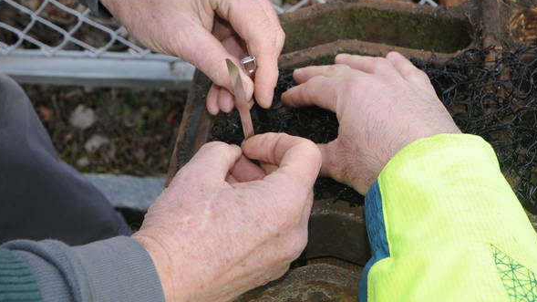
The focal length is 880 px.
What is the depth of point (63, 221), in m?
1.03
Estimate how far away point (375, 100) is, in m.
0.86
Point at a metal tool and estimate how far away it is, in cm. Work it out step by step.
Location: (241, 99)
Edge pixels: (231, 60), (250, 136)
Span in the image = √((250 − 231)² + (136 − 60)²) = 78 px
Physical span ≈ 7.4 cm
Depth = focal length × physical span / span in the image = 880 × 7.4 / 78 = 83.5 cm
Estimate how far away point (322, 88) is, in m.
0.88
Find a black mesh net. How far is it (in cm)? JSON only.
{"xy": [514, 115], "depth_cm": 90.9}
